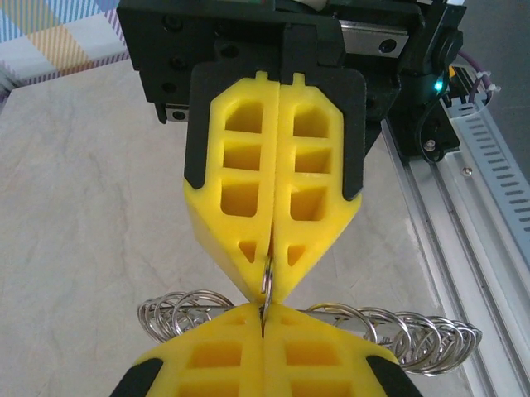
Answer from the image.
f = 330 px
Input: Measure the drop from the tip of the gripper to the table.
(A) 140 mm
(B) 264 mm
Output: (B)
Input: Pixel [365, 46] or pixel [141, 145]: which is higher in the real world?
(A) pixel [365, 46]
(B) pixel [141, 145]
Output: (A)
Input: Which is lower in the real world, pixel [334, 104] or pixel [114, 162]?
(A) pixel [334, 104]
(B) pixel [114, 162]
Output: (B)
